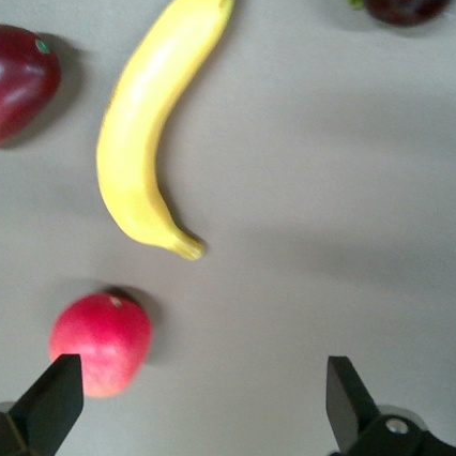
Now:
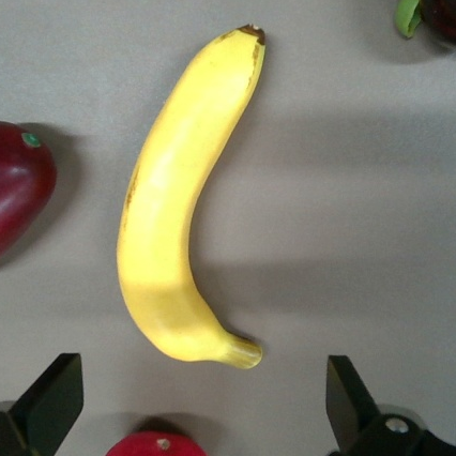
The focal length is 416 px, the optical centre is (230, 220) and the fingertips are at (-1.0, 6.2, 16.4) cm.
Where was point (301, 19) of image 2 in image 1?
out of view
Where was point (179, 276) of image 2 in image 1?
[142, 175]
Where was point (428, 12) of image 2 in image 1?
out of view
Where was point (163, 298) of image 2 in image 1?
[128, 190]
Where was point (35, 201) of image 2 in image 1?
[42, 96]
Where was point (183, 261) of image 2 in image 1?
[148, 163]
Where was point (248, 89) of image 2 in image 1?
[215, 32]
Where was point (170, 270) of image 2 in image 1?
[136, 169]
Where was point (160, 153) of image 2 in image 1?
[136, 72]
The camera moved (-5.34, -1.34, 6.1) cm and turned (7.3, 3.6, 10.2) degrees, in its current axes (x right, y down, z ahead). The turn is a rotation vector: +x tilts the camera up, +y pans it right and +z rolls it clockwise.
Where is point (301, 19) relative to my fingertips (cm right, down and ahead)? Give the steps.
In image 1: out of view, so can't triangulate
Estimated depth ≈ 22.1 cm
Right of the camera = (x - centre x) · depth / focal length = (301 - 230) · 22.1 / 416 = 3.8 cm
Down from the camera = (y - centre y) · depth / focal length = (19 - 220) · 22.1 / 416 = -10.7 cm
Offset = (right, down, depth) - fingertips = (3.8, -10.7, 22.1) - (-1.0, 6.2, 16.4) = (4.8, -16.9, 5.7) cm
Is that point where the fingertips would close? no
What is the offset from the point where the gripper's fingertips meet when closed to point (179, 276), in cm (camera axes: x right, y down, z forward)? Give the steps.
In image 1: (142, 175)
Lens distortion: small
Corrected for the turn = (142, 175) rotated by (-7.3, -3.6, -10.2) degrees = (113, 246)
Parallax in x = 113 - 179 = -66 px
Pixels from centre = 113 - 230 = -117 px
Depth = (focal length · move right - pixels from centre · move ahead) / parallax = (416 · (-5.34) - (-117) · 6.1) / (-66) = (-2221.44 - (-713.7)) / (-66) = -1507.74 / (-66) = 22.8 cm
Right of the camera = (x - centre x) · depth / focal length = (179 - 230) · 22.8 / 416 = -2.8 cm
Down from the camera = (y - centre y) · depth / focal length = (276 - 220) · 22.8 / 416 = 3.1 cm
Offset = (right, down, depth) - fingertips = (-2.8, 3.1, 22.8) - (-1.0, 6.2, 16.4) = (-1.8, -3.1, 6.4) cm
Is that point where the fingertips would close? no
